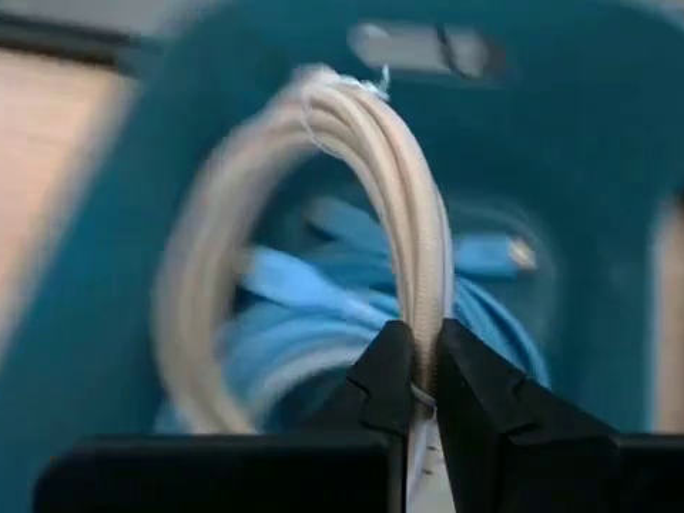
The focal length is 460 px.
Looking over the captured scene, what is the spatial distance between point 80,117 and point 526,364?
304 millimetres

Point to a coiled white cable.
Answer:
(299,230)

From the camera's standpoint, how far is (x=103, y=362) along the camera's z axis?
0.153m

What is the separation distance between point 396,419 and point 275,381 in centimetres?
12.1

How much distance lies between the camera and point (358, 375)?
7.4 cm

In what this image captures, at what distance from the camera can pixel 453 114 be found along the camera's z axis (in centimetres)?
20.1

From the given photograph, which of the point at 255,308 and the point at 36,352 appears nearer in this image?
the point at 36,352

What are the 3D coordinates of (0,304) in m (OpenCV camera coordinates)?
(-0.190, 0.027, 0.266)

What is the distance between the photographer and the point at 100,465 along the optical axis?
3.6cm

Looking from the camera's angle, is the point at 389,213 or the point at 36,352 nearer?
the point at 389,213

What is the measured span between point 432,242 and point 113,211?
0.335 feet

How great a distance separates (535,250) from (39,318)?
0.667ft

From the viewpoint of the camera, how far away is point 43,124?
306mm

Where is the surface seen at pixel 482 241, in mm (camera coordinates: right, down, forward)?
(70, -7, 224)

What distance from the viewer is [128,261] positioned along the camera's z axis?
0.512 feet

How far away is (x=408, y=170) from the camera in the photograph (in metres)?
0.109

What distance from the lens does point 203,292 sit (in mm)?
170
